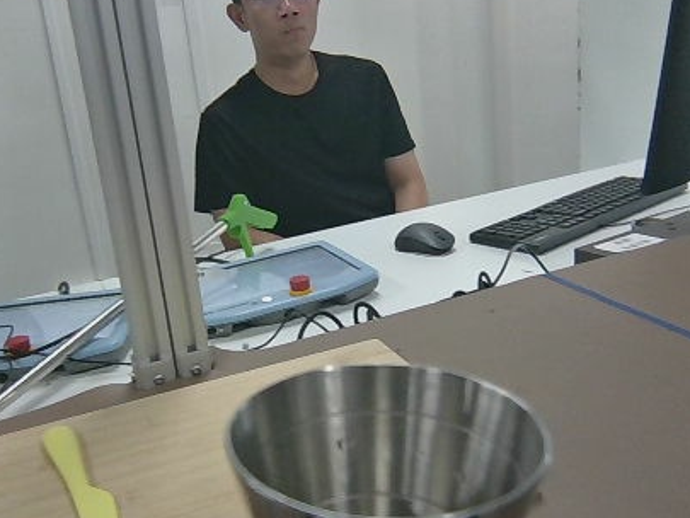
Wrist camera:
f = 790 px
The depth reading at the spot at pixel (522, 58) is 2550 mm.
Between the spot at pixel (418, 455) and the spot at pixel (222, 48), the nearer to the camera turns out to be the spot at pixel (418, 455).
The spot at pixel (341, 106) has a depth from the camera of 1758 mm.
